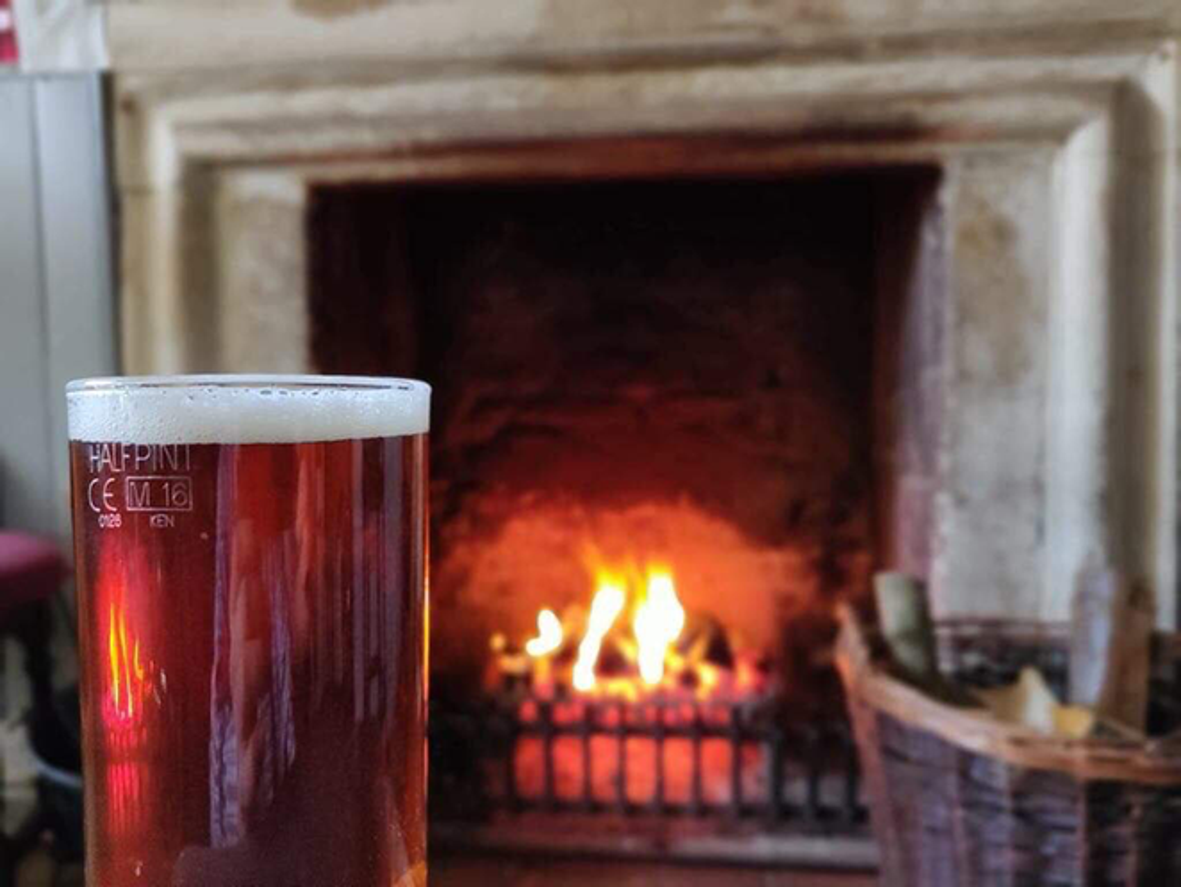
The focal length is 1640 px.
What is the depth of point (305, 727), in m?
0.307
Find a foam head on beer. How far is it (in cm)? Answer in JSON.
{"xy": [247, 409], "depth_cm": 30.6}
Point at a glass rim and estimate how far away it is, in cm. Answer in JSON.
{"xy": [241, 381], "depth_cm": 31.1}
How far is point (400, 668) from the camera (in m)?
0.316
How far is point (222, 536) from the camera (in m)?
0.304
